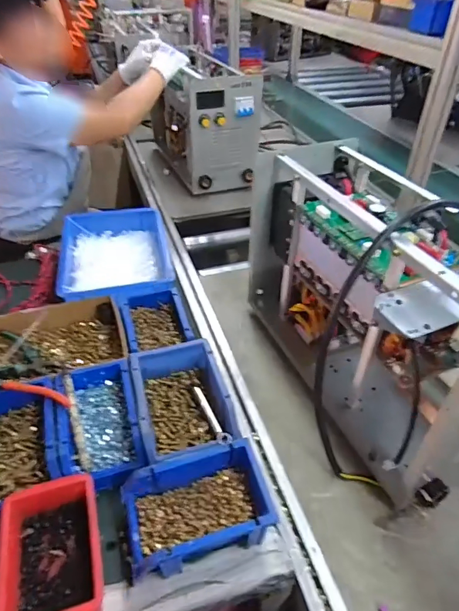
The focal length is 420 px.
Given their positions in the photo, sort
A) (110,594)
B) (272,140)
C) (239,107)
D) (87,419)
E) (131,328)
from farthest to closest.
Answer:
(272,140)
(239,107)
(131,328)
(87,419)
(110,594)

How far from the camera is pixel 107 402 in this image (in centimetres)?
61.2

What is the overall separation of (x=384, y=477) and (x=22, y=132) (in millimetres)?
1057

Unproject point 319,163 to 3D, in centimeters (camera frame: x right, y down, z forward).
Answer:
(15.5, -24.6, 73.2)

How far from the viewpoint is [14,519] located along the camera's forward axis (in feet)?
1.526

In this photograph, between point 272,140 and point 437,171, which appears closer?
point 437,171

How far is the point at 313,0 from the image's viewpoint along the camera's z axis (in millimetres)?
1450

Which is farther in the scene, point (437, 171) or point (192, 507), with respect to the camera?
point (437, 171)

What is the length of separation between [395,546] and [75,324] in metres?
0.597

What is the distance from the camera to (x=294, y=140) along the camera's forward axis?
5.109 ft

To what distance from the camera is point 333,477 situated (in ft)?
1.910

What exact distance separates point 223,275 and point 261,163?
0.317m

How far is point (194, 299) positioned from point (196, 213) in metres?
0.366

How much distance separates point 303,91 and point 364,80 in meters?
0.599

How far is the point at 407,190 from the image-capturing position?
0.598 m

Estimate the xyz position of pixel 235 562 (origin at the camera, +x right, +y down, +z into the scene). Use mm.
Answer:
(7, 290, 477)

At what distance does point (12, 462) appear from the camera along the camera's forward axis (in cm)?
53.8

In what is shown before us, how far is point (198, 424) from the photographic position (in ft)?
1.963

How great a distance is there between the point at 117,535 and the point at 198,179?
0.918 meters

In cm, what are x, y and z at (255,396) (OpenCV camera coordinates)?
(4.3, 14.9, 69.3)

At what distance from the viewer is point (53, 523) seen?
50.6 centimetres

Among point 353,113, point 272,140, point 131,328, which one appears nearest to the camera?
point 131,328

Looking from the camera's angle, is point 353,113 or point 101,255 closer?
point 101,255
